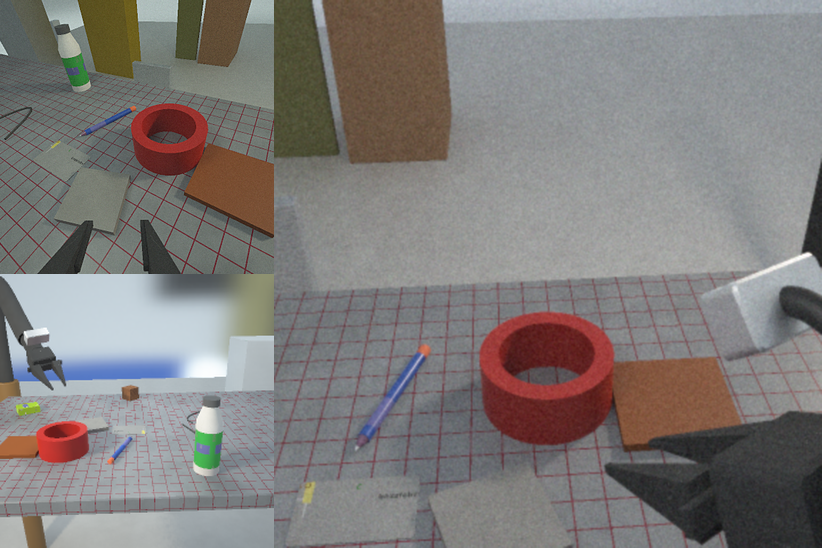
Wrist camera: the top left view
Prompt: What is the depth separation between the spot at pixel x=1, y=256 and the card at x=61, y=160, the farther of the two?
A. 9.4 centimetres B. 19.9 centimetres
Response: A

Prompt: camera to the tile at x=95, y=200 distance pls
A. 22.5 centimetres B. 13.3 centimetres
Response: A

Prompt: Depth estimate for the bottle at x=72, y=59, please.
A. 39.7 centimetres B. 109.3 centimetres C. 181.4 centimetres D. 65.8 centimetres
Response: A

